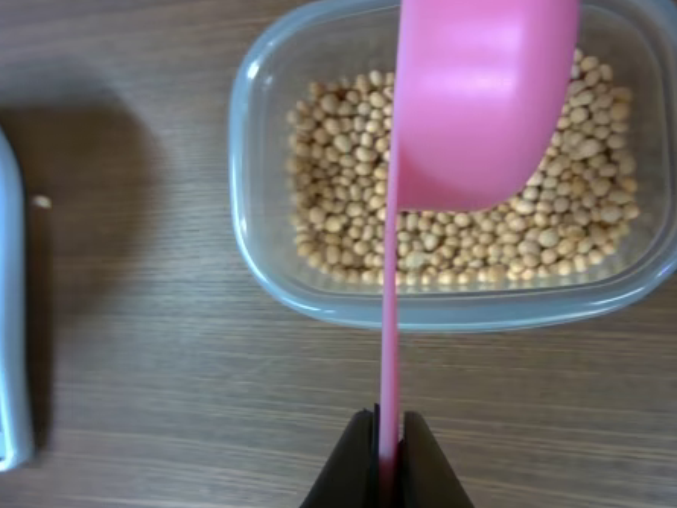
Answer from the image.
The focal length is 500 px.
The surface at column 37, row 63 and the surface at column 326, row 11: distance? Looks like 216 mm.
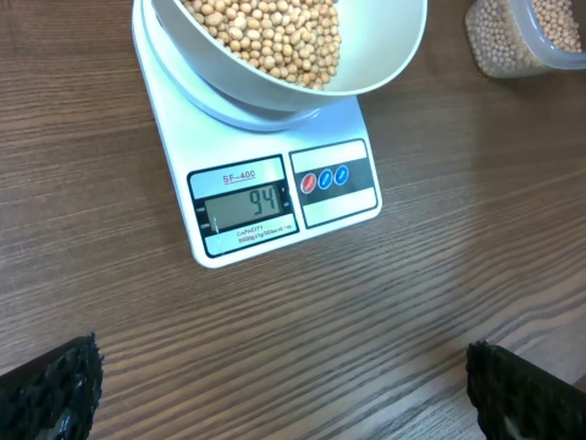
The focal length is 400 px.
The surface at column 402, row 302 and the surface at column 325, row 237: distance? Looks like 87 mm.
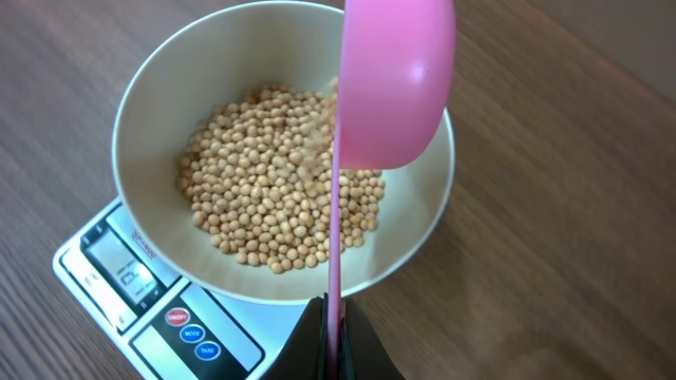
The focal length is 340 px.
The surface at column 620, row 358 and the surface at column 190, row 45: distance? Looks like 363 mm.
